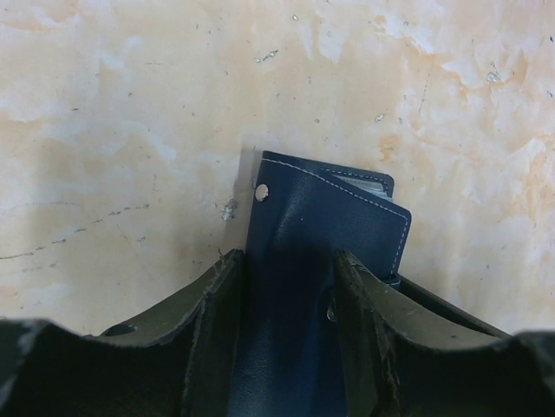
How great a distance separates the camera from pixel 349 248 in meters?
0.158

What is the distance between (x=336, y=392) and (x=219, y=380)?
0.277 feet

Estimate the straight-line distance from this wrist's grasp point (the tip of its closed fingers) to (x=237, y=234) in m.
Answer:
0.022

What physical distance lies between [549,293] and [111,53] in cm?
29.6

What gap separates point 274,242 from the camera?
0.470ft

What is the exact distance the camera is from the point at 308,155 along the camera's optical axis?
16.5 centimetres

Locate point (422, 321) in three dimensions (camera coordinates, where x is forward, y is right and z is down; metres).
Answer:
(0.078, 0.030, 0.024)

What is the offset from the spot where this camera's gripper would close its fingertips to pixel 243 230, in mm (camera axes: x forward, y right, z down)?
(5, -17, -10)

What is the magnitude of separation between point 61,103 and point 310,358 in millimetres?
132

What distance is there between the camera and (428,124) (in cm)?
19.3

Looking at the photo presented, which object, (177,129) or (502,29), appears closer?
(177,129)

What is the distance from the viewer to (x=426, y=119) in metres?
0.192

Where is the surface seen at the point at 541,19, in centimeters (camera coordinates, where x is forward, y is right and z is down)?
(22.6, 16.4, -11.7)

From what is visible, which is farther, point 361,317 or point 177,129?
point 177,129

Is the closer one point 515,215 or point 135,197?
point 135,197

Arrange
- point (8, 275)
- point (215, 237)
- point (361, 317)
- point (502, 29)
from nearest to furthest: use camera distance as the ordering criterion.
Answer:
point (361, 317)
point (8, 275)
point (215, 237)
point (502, 29)

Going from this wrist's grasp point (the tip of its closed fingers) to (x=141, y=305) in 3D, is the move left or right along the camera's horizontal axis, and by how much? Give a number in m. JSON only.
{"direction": "left", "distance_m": 0.054}

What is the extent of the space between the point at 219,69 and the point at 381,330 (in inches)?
4.50

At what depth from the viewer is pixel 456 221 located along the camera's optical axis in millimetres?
207

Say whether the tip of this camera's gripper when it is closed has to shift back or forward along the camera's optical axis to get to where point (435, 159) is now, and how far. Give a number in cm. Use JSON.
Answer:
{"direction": "forward", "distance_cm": 4.8}

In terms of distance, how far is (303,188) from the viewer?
0.143 metres

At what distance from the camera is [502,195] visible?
22.2 centimetres

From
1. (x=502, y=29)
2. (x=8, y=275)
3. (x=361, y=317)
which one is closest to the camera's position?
(x=361, y=317)

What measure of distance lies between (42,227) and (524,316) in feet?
0.903

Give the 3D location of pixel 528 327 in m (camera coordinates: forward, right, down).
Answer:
(0.244, 0.168, 0.079)

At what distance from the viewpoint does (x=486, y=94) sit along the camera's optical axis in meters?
0.210
